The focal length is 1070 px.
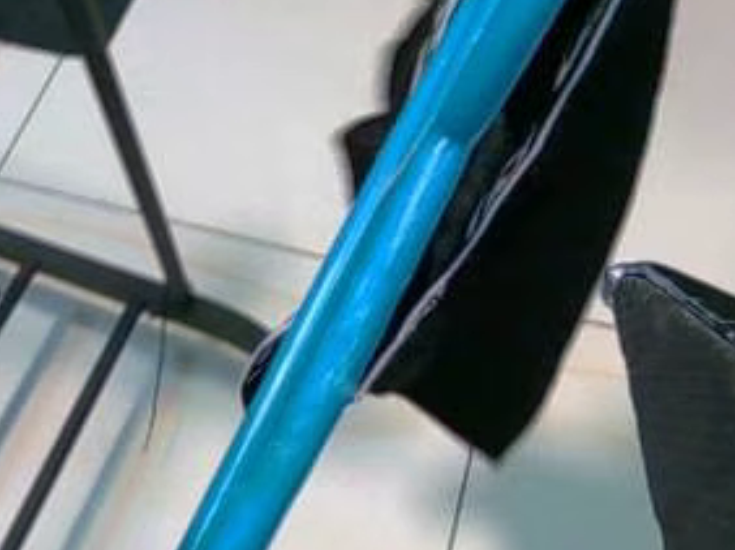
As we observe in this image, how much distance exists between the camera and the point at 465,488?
949 millimetres

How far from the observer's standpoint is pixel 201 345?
3.321 feet

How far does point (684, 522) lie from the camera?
0.10 metres

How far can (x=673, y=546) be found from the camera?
9.6 centimetres

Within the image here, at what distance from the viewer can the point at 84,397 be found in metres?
0.89

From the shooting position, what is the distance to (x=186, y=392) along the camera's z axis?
38.75 inches

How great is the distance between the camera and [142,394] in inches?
38.58

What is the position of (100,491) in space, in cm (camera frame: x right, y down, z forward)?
(-23.5, 18.9, 93.2)

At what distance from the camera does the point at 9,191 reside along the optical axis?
1120 millimetres

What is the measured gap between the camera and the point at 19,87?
3.925 feet
